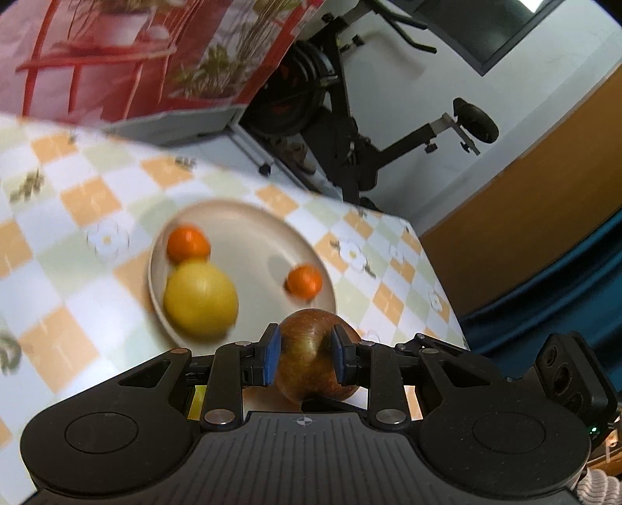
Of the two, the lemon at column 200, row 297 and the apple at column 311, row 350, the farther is the lemon.
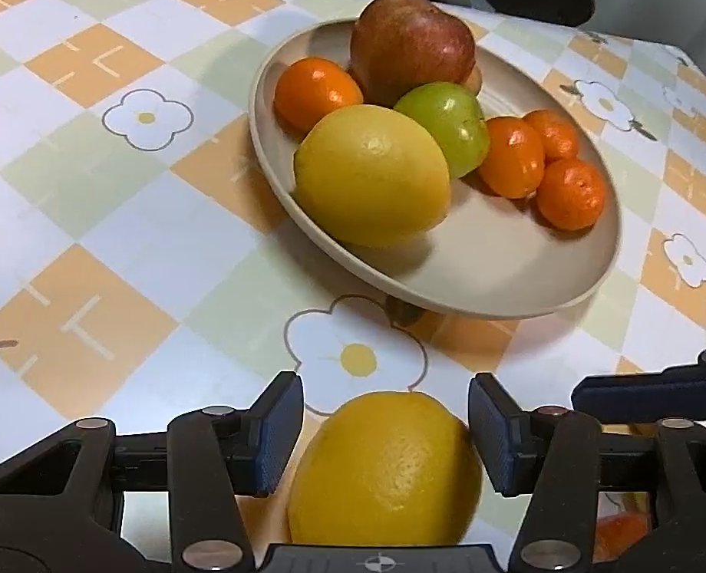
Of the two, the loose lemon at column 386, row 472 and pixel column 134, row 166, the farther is pixel column 134, row 166.
